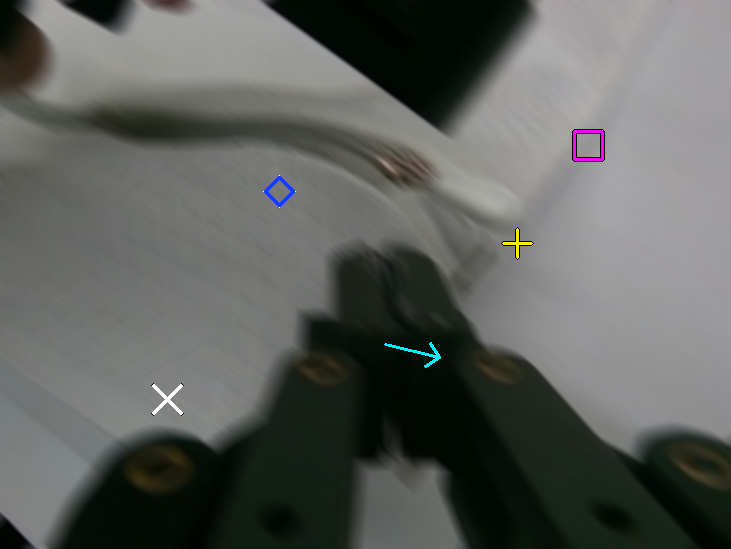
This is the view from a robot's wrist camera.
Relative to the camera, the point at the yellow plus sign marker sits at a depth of 15.9 cm.
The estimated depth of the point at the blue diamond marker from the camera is 11.9 cm.
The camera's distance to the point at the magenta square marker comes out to 18.5 cm.
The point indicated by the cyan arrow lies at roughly 7.5 cm from the camera.
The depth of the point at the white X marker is 11.9 cm.
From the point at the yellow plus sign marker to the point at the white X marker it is 11.2 cm.
